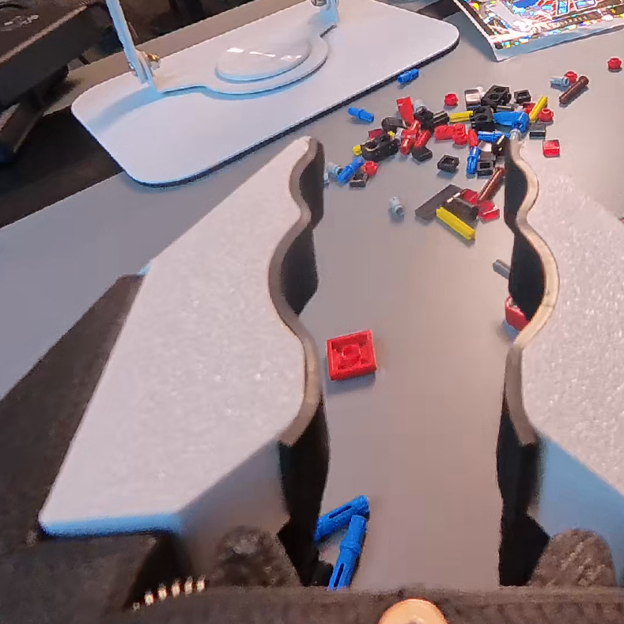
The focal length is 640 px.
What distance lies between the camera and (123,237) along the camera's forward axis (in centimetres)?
31.8

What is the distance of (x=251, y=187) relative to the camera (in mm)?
115

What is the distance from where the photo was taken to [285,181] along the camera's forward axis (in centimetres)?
11.6

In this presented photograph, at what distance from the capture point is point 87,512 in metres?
0.072

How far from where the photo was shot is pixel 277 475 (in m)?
0.075

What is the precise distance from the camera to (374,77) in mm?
367

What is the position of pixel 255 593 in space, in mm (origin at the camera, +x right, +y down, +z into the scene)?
(-4, 23, 59)

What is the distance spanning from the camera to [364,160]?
1.025ft

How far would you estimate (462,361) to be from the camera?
0.217 metres

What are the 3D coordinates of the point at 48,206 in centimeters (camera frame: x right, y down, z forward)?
(-13.3, -5.9, 35.4)

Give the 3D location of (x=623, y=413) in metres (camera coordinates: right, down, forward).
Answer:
(0.036, 0.011, 0.071)

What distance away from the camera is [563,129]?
11.51 inches
